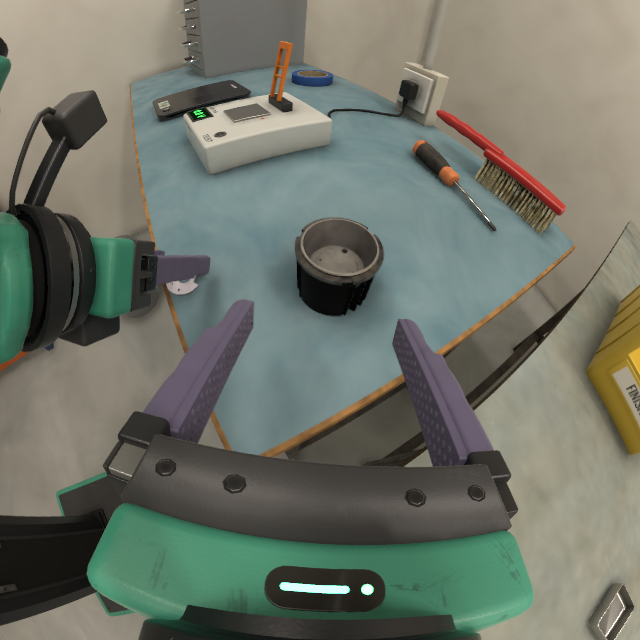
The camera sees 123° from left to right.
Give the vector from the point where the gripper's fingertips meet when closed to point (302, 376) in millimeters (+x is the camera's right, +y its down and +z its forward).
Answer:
(-17, 44, 71)

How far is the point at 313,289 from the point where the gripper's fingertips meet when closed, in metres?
0.079

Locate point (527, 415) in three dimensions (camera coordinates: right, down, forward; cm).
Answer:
(20.0, 9.2, 23.0)

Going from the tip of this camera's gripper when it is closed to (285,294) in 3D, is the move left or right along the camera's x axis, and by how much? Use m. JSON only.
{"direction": "left", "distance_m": 0.035}

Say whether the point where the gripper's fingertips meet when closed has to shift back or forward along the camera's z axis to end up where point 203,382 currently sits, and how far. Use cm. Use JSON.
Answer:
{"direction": "back", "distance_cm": 7.4}

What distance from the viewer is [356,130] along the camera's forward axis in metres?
0.470

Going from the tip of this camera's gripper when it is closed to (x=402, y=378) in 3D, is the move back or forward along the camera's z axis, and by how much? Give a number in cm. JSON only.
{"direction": "forward", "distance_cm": 7.6}

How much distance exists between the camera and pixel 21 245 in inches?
2.75

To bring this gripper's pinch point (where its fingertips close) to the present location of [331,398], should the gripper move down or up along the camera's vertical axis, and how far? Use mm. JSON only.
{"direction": "down", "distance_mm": 61}

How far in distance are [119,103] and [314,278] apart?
1263mm

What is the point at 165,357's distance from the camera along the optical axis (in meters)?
1.014

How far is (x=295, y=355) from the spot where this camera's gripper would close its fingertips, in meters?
0.087

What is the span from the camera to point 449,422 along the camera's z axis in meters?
0.089

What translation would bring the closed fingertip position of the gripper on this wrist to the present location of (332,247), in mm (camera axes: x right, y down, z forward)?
(9, -69, 102)

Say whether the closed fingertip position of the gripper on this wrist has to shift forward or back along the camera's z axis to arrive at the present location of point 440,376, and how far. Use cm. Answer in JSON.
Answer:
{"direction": "back", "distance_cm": 5.5}

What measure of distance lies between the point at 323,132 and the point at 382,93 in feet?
4.745

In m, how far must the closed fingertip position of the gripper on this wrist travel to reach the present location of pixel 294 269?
0.137

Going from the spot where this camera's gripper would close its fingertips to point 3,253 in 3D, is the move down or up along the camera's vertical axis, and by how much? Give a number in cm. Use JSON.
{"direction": "up", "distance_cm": 2.5}

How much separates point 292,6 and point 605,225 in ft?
4.854

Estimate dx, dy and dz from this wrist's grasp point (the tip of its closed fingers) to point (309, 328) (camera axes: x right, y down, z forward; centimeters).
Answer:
(-1.2, 0.6, 9.3)
